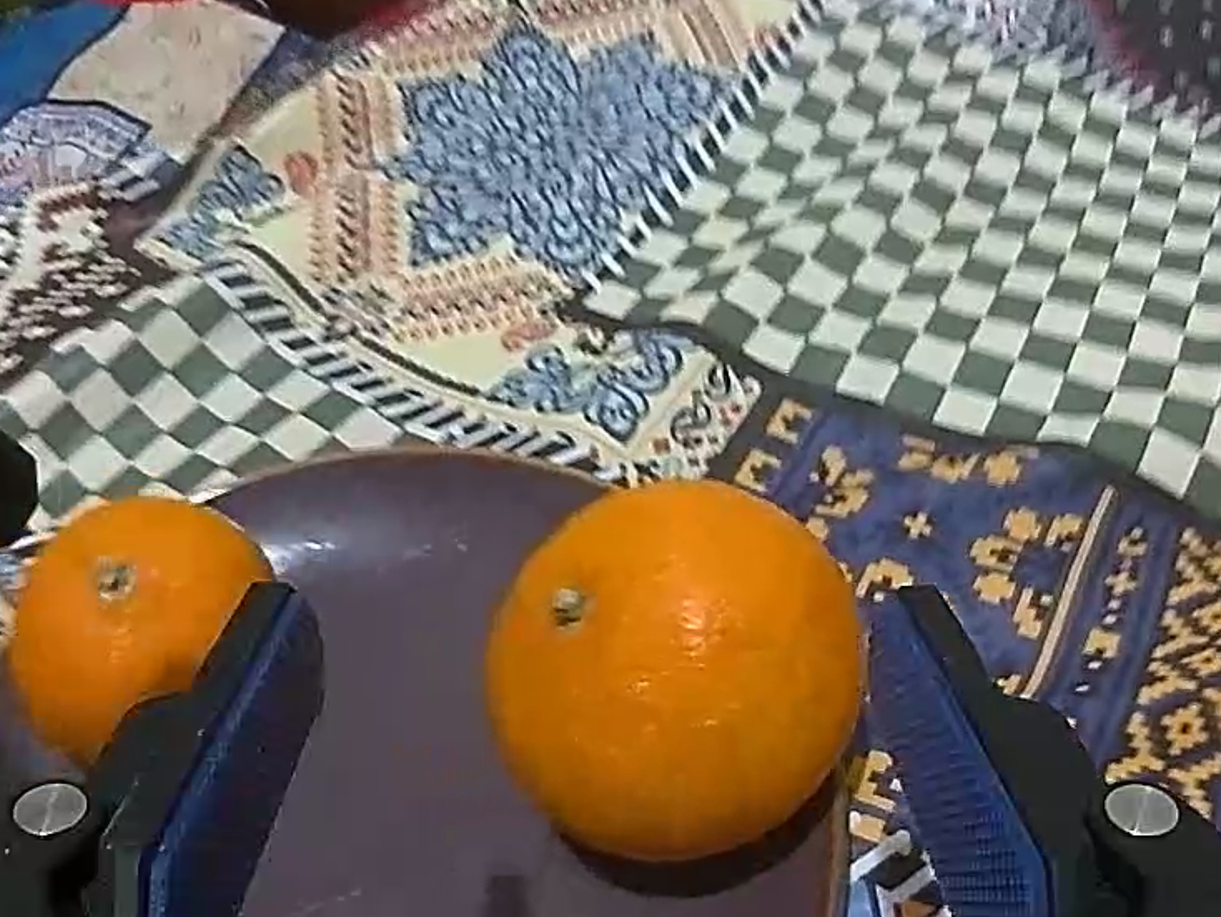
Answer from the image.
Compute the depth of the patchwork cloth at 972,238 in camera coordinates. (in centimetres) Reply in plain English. The distance from the camera to the patchwork cloth at 972,238 is 31.0 centimeters.
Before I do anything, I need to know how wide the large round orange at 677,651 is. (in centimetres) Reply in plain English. The large round orange at 677,651 is roughly 6.4 centimeters across.
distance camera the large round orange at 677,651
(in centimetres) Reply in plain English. Measured from the camera, the large round orange at 677,651 is 15.4 centimeters away.
